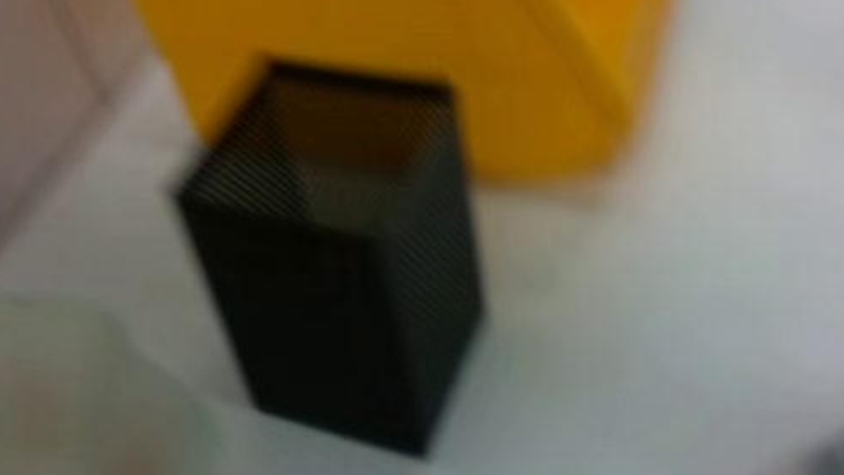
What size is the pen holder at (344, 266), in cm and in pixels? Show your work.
Real size ≈ 12.8 cm
Edge pixels: (305, 424), (354, 71)
Size in the image = √((354 - 305)² + (424 - 71)²) = 356 px
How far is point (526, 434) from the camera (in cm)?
35.4
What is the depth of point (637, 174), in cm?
42.3
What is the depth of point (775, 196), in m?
0.398
